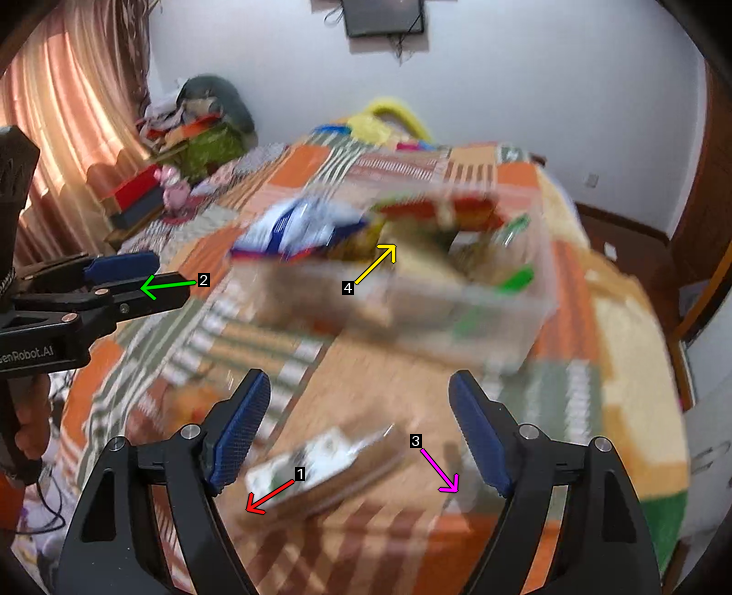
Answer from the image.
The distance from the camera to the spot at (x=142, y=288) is 10.2 cm.
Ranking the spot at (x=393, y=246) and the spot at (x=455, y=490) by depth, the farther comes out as the spot at (x=393, y=246).
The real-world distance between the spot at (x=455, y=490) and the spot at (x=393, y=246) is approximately 17.0 cm.
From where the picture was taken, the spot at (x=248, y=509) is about 12.7 cm away.
